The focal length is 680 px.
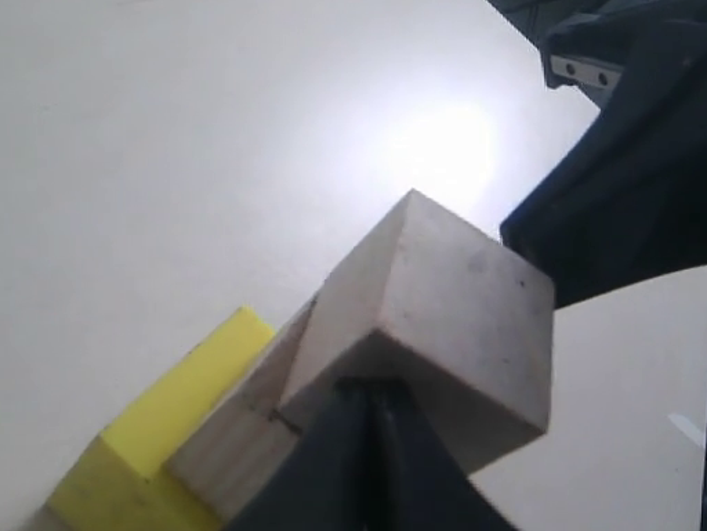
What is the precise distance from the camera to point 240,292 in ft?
1.278

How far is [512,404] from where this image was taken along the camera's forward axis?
0.116 metres

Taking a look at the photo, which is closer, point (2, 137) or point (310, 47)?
point (2, 137)

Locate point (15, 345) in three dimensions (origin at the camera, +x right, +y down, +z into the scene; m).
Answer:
(-0.150, 0.035, 0.308)

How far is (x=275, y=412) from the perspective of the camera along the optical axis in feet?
0.455

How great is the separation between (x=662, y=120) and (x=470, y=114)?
0.518m

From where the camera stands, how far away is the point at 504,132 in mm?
667

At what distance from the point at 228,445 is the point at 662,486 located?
1.474 feet

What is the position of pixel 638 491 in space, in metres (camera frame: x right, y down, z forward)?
(0.201, 0.159, 0.485)

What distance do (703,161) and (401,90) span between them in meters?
0.482

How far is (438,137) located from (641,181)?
0.461 metres

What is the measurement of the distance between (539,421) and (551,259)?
47 mm

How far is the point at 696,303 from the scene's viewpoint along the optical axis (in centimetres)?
69.1

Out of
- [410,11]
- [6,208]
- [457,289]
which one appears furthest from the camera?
[410,11]

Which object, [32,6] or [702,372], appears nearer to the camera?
[32,6]

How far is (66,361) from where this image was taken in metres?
0.316

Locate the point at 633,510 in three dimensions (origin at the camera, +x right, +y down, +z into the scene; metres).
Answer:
(0.191, 0.168, 0.470)

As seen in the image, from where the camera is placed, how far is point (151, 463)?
0.172m

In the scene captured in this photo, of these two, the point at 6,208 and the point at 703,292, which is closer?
the point at 6,208

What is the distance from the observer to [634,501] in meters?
0.476

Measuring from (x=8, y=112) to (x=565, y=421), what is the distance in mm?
401

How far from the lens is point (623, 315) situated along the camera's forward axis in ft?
1.971

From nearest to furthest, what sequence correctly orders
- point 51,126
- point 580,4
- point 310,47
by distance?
point 51,126 → point 310,47 → point 580,4
